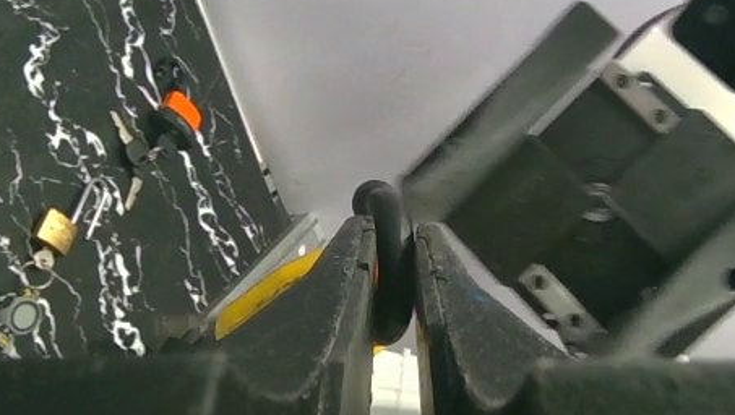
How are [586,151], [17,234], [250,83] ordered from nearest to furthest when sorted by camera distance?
[586,151] → [17,234] → [250,83]

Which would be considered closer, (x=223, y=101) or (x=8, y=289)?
(x=8, y=289)

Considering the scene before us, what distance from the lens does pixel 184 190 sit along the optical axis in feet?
2.326

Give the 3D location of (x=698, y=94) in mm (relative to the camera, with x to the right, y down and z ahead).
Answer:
(128, -44, 262)

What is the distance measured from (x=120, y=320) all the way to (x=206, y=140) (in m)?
0.220

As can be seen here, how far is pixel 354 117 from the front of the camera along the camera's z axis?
82.0cm

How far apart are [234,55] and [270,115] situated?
8.4 cm

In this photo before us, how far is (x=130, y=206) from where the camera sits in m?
0.640

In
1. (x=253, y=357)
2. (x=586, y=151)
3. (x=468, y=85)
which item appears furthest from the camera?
(x=468, y=85)

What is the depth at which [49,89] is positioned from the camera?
1.895 feet

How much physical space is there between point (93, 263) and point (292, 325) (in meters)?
0.550

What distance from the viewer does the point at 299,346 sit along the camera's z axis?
0.082 metres

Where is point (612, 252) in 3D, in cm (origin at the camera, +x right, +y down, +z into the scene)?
(9.2, 1.6, 25.9)

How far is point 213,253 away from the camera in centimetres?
73.4

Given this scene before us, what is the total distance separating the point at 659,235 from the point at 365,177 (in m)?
0.614

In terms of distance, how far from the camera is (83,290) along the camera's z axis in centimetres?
58.3

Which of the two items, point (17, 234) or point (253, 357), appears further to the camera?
point (17, 234)

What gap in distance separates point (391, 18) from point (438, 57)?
0.066 metres

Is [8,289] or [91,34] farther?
[91,34]

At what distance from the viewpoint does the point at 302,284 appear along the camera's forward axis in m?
0.105

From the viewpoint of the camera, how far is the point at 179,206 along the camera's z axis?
0.700m

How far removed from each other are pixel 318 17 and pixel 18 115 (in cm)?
34.5

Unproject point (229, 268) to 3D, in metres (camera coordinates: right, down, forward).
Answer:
(-0.144, 0.062, 0.753)
